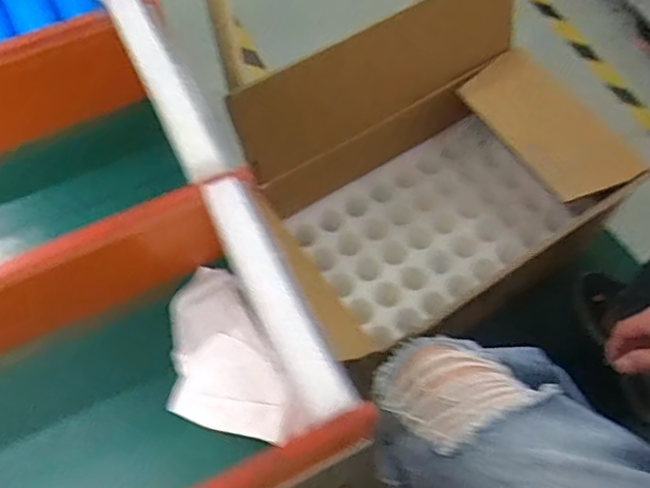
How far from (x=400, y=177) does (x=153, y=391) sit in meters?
0.632

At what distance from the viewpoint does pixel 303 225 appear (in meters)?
0.907

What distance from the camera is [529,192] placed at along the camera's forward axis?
911mm

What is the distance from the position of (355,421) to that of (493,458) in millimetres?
189

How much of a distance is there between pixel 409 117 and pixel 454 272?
26.4cm

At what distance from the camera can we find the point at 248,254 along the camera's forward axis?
35.6 cm

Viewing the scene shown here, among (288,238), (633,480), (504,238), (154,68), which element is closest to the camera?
(154,68)

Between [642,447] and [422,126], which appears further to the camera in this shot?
[422,126]

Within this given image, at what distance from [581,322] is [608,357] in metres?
0.368

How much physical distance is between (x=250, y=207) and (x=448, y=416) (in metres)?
0.241

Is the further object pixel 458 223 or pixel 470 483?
pixel 458 223

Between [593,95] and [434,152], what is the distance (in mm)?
641

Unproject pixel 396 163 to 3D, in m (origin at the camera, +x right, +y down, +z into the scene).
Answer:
(0.122, -0.136, 0.991)

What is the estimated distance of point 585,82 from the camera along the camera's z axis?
1399 mm

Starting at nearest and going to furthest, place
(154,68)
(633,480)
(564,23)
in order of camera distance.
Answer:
1. (154,68)
2. (633,480)
3. (564,23)

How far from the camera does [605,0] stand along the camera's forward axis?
1.551m

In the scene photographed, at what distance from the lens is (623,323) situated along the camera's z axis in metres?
0.597

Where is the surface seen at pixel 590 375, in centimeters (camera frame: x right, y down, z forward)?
(42.1, 20.8, 89.7)

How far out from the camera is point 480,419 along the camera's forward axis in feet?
1.518

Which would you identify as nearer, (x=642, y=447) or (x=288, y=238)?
(x=642, y=447)

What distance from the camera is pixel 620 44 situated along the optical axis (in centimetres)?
134.2

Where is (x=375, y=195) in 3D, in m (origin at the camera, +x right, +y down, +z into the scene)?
(0.084, -0.079, 0.960)

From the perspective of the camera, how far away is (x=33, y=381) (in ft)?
1.400
